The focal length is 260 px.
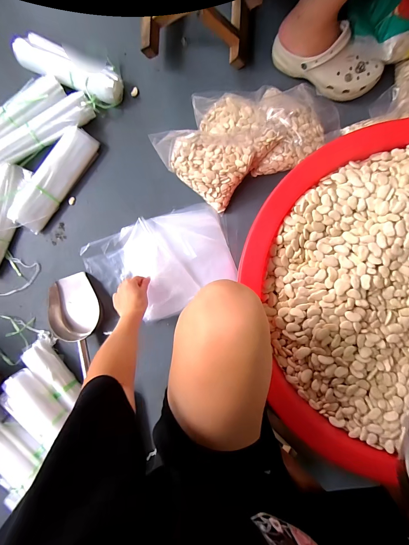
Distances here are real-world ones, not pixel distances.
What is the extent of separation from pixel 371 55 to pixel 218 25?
1.155ft

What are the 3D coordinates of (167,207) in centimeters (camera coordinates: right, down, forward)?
(-10.2, -17.6, 71.3)

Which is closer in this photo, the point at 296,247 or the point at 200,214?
the point at 296,247

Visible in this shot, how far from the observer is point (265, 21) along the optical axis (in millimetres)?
656

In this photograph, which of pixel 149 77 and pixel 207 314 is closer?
pixel 207 314

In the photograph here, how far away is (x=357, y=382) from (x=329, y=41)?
0.700 meters

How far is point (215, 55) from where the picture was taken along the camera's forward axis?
0.668 meters

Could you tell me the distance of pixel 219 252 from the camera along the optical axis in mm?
662

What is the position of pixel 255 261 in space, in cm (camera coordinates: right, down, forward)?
(8.3, -1.9, 42.8)

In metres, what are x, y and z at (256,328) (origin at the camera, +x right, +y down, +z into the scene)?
(0.051, 0.055, 0.257)

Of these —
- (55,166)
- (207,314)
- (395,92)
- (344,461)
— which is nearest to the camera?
(207,314)

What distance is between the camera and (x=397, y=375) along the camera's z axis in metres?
0.434

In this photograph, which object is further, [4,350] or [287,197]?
[4,350]

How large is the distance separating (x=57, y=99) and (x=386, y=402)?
946mm

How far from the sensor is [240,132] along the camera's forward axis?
1.977 feet

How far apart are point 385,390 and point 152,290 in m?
0.512

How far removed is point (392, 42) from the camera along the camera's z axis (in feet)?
1.853

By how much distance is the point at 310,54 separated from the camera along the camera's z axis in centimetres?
58.8

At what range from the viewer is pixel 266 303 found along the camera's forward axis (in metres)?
0.457

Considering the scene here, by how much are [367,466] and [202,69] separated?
90.4 centimetres

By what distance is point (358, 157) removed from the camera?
441mm

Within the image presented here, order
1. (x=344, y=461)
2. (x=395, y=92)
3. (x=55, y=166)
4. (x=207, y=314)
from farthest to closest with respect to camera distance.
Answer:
1. (x=55, y=166)
2. (x=395, y=92)
3. (x=344, y=461)
4. (x=207, y=314)

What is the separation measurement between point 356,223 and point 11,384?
2.618ft
